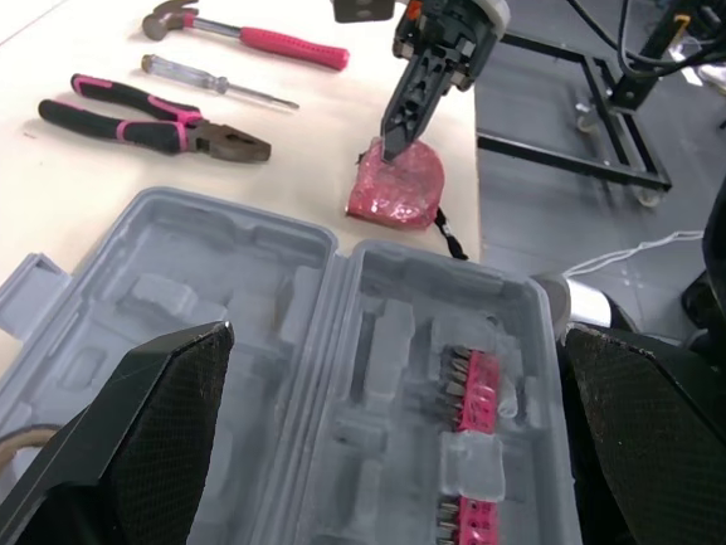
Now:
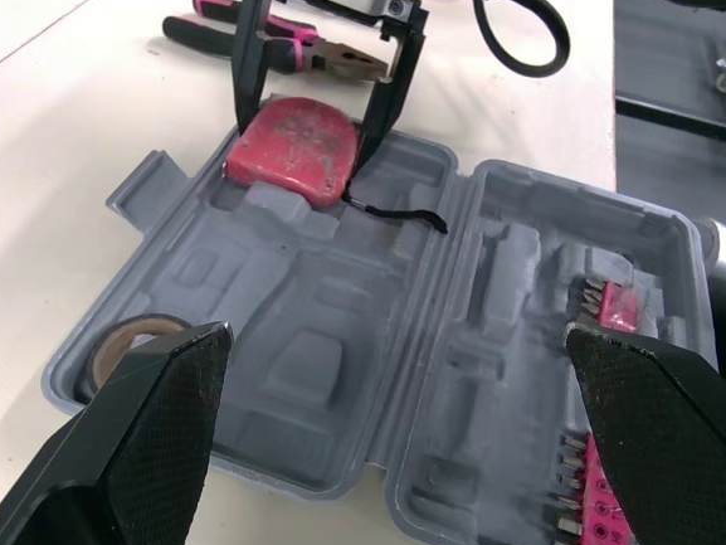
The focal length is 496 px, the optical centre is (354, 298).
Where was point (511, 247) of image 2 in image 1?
[387, 323]
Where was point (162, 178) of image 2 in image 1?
[41, 281]
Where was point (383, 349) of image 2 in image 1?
[273, 435]
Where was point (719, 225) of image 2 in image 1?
[570, 282]
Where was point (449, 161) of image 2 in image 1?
[330, 242]
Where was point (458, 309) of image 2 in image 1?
[341, 388]
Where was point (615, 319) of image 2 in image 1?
[479, 384]
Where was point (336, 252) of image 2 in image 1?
hidden
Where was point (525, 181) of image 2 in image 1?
[398, 258]
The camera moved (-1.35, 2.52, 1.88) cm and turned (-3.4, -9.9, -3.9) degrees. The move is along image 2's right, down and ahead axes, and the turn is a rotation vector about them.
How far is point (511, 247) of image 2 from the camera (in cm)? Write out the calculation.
Match in image 1: (387, 323)
Lens distortion: small
Corrected for the turn = (387, 323) rotated by (3.4, 9.9, 3.9) degrees = (474, 299)
Disparity in y = 299 − 247 = 52 px
Pixels from centre = 299 − 298 = 1 px
Depth = (focal length × move down − pixels from centre × move ahead) ÷ disparity = (496 × 2.52 − 1 × 1.88) ÷ 52 = (1249.92 − 1.88) ÷ 52 = 1248.04 ÷ 52 = 24.0 cm
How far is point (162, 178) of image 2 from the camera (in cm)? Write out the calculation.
Match in image 1: (41, 281)
Lens distortion: small
Corrected for the turn = (41, 281) rotated by (3.4, 9.9, 3.9) degrees = (151, 237)
Disparity in y = 237 − 178 = 59 px
Pixels from centre = 237 − 298 = -61 px
Depth = (focal length × move down − pixels from centre × move ahead) ÷ disparity = (496 × 2.52 − (-61) × 1.88) ÷ 59 = (1249.92 − (-114.68)) ÷ 59 = 1364.6 ÷ 59 = 23.1 cm
